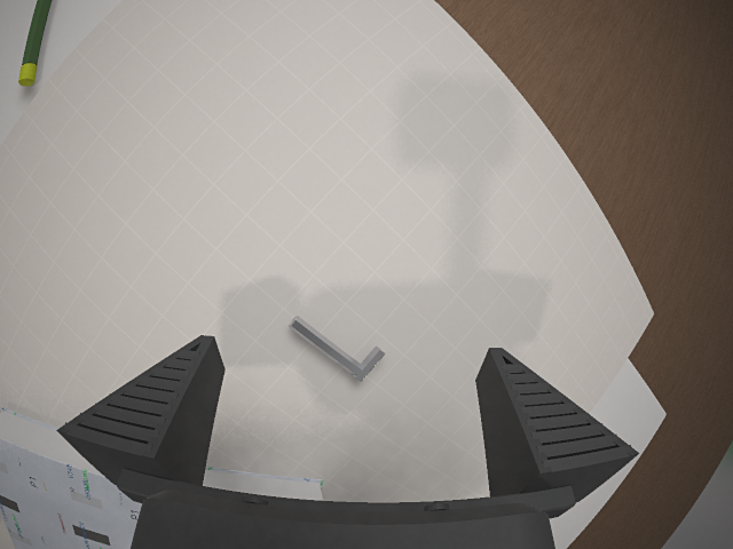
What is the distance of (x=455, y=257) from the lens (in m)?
0.169

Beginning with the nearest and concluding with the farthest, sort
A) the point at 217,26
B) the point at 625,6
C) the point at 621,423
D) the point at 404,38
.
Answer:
the point at 217,26
the point at 404,38
the point at 621,423
the point at 625,6

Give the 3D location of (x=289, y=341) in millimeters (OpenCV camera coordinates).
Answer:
(-33, 29, 156)

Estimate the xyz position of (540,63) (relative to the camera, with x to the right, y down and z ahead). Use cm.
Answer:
(63.4, -77.3, 111.5)

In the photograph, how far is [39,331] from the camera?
126mm

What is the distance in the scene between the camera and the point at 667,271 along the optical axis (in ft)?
4.709

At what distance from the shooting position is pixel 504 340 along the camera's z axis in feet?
0.600

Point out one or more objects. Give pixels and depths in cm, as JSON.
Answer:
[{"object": "hex key", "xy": [336, 351], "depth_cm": 15.6}, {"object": "pencil", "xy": [33, 44], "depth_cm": 9.9}]

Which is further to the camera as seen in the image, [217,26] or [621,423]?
[621,423]

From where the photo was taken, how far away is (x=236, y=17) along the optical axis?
13.0 cm

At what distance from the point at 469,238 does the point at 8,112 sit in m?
0.235

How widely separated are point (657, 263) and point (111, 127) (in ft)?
6.462

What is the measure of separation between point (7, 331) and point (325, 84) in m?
0.193

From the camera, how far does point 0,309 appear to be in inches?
4.66

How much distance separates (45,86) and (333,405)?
0.205 metres

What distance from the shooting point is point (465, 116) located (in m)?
0.161

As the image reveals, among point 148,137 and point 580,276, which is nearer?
point 148,137

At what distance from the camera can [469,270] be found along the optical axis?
0.172 m
